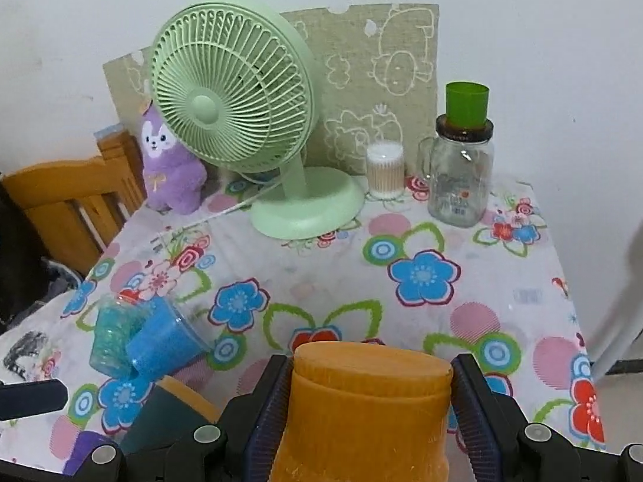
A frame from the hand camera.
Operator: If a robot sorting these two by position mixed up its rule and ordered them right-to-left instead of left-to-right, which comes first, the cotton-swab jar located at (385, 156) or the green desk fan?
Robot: The cotton-swab jar
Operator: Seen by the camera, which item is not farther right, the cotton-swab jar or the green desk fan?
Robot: The green desk fan
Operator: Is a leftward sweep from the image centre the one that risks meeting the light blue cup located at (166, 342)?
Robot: Yes
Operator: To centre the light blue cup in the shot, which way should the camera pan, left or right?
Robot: Left
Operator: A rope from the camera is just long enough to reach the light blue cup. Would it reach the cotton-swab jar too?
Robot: No
